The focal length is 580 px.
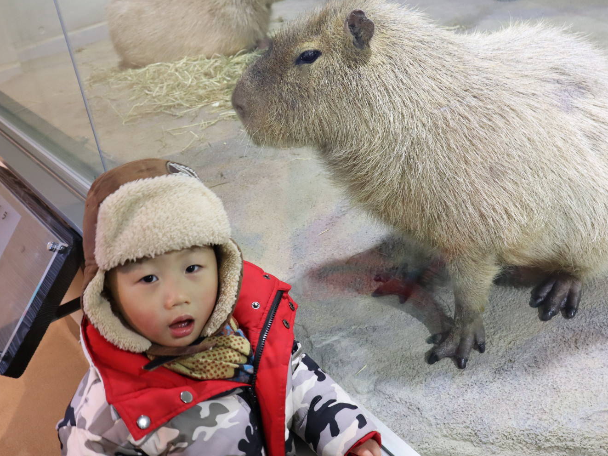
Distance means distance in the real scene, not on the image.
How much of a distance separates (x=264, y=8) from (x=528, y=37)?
115 cm

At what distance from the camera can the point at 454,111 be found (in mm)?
1481

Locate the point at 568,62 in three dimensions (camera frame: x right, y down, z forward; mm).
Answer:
(768, -482, 1654)

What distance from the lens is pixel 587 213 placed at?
5.21ft

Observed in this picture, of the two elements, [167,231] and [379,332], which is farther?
[379,332]

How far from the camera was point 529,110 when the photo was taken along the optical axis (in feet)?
4.91

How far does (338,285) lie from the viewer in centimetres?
187

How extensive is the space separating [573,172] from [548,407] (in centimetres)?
62

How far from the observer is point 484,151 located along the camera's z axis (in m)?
1.47

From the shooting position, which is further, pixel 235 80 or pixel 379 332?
pixel 235 80

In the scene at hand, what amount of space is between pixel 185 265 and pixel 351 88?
29.7 inches

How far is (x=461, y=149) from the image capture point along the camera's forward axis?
147 cm

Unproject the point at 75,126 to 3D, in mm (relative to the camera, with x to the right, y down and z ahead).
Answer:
(-859, -383, 2222)

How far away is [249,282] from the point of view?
48.6 inches

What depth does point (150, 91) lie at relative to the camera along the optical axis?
8.10ft

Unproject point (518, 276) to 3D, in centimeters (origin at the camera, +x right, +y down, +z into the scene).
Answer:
(66, 15, 176)

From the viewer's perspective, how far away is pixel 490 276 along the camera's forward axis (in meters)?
1.61

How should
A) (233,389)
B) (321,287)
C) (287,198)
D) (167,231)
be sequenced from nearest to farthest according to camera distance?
(167,231) < (233,389) < (321,287) < (287,198)

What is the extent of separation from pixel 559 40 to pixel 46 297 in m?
1.65

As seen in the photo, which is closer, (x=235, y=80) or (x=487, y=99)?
(x=487, y=99)

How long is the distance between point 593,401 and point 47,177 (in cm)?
190

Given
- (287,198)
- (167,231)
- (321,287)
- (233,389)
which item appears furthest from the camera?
(287,198)

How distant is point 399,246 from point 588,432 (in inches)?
29.4
